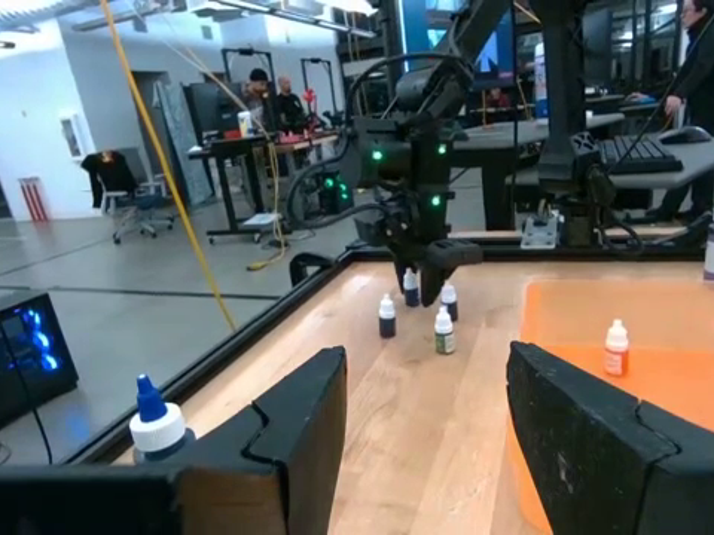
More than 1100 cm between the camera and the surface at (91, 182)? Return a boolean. False
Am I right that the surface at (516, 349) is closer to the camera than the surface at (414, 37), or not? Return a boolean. True
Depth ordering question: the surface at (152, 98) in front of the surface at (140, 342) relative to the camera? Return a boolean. False
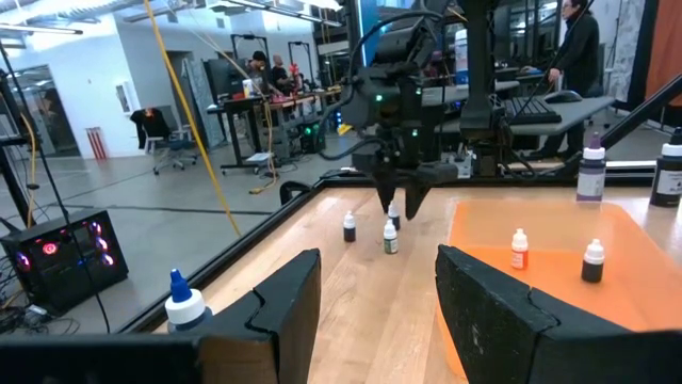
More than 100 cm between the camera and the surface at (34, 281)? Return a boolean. True
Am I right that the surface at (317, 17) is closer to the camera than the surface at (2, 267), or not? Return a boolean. False
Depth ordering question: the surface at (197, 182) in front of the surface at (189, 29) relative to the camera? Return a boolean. True
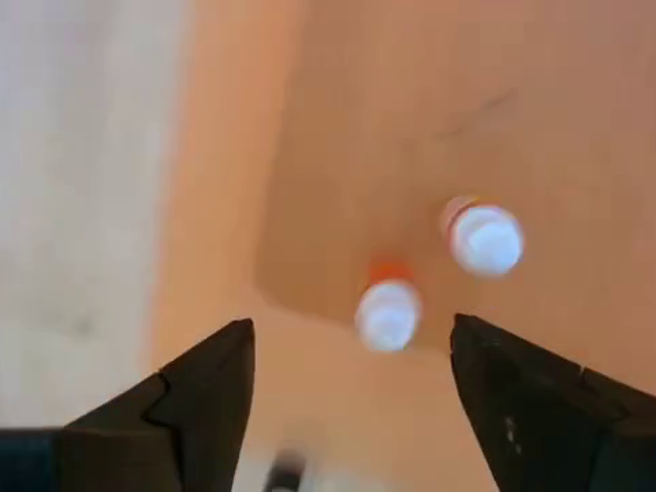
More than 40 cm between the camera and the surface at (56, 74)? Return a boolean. False
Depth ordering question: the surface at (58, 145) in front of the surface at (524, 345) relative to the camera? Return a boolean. False
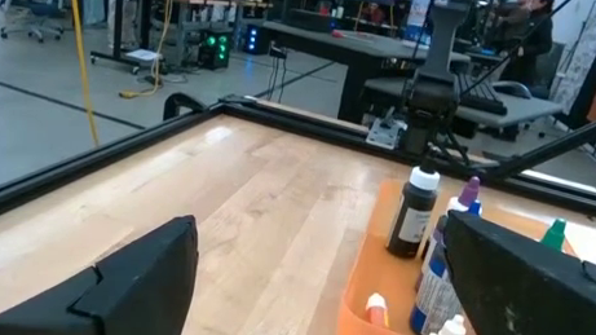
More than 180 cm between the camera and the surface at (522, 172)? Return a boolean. False
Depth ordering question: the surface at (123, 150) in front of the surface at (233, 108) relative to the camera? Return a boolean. True
